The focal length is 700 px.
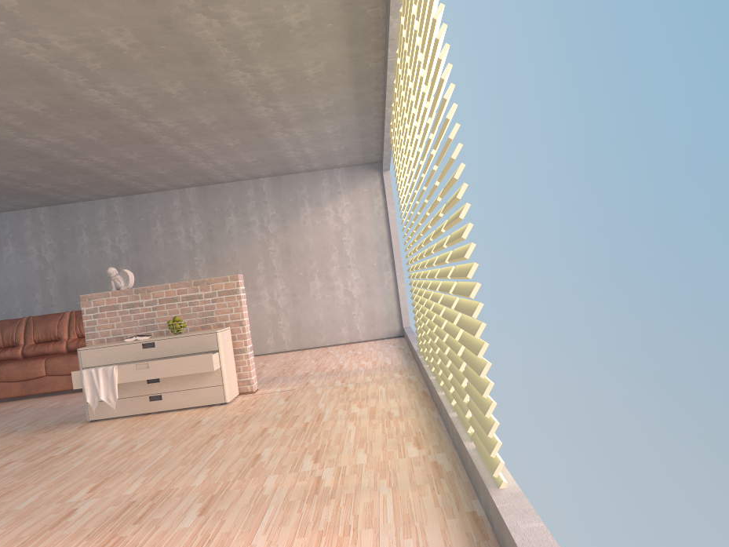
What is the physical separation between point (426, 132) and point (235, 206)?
280 inches

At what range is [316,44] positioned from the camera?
4.69 metres

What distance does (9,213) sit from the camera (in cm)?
988

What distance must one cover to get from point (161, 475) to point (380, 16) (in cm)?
297

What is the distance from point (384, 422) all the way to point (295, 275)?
5815mm

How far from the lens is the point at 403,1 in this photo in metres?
3.24

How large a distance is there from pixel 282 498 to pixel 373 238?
23.1 feet

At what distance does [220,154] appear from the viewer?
7873 millimetres

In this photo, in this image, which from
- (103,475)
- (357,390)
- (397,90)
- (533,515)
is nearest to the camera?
(533,515)

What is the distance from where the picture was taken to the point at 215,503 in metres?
2.96

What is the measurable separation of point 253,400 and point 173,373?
685 mm

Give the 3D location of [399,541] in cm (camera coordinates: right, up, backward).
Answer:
(12, -87, -226)

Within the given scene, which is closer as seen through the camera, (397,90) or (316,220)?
(397,90)

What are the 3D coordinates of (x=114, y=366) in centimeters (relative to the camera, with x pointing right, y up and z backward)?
(-195, -73, -548)

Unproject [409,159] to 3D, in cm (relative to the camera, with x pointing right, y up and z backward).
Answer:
(29, 75, -457)

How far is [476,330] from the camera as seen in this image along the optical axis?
2250mm

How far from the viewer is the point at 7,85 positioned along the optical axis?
4741 mm

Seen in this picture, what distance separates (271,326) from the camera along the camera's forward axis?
980cm

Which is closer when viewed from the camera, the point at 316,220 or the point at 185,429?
the point at 185,429

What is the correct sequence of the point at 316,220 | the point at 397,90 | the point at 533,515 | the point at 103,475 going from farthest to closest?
the point at 316,220 > the point at 397,90 > the point at 103,475 > the point at 533,515

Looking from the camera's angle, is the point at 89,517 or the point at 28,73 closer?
the point at 89,517

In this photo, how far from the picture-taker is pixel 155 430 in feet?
16.2

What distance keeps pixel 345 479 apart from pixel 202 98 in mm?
3648
